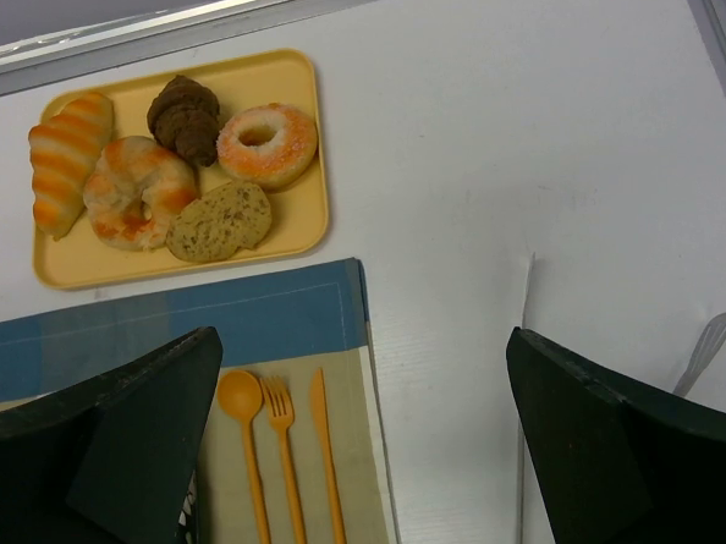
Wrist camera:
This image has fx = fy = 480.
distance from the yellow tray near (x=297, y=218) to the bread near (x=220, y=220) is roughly seventy millimetres
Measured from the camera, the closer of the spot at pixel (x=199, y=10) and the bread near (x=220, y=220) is the bread near (x=220, y=220).
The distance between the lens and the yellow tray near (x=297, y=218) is four hundred fifty-six millimetres.
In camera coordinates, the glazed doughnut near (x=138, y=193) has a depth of four hundred fifty-five millimetres.
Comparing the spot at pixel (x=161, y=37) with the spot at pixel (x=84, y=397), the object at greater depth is the spot at pixel (x=161, y=37).
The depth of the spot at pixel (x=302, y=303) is four hundred thirty-nine millimetres.
